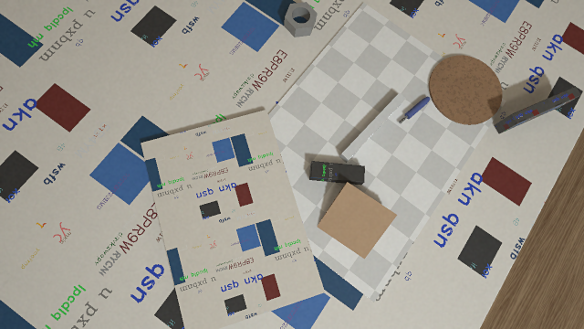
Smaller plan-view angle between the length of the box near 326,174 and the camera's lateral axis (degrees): 5 degrees
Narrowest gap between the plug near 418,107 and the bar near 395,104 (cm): 1.2 centimetres
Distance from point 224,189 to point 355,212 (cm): 15.7 centimetres
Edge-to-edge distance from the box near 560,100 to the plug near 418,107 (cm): 9.2 centimetres
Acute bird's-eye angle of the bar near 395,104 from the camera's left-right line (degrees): 47 degrees
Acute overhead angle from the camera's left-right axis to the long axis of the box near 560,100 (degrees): 24 degrees
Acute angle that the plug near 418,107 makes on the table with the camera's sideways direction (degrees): 41 degrees
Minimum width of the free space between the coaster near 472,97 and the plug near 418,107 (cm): 0.5 centimetres
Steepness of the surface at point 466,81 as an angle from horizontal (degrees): 0 degrees
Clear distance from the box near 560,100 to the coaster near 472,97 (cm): 1.0 centimetres
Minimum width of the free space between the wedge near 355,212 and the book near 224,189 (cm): 1.5 centimetres
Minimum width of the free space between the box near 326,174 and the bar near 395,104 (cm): 0.6 centimetres
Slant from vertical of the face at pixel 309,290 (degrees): 90 degrees
